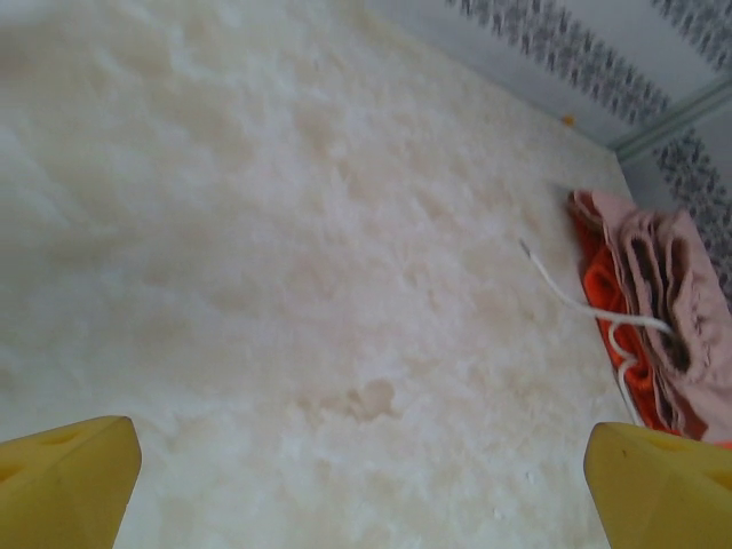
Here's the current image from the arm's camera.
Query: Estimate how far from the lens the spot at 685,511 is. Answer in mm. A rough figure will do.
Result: 67 millimeters, roughly.
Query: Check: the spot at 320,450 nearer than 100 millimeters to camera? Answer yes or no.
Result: no
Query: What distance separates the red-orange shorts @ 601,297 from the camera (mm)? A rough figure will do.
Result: It's 517 millimeters away.
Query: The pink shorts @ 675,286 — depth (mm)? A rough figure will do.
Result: I'd say 468 millimeters.
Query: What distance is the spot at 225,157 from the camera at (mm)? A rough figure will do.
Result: Depth: 307 millimeters.
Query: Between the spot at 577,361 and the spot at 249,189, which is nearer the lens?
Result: It looks like the spot at 249,189 is nearer.
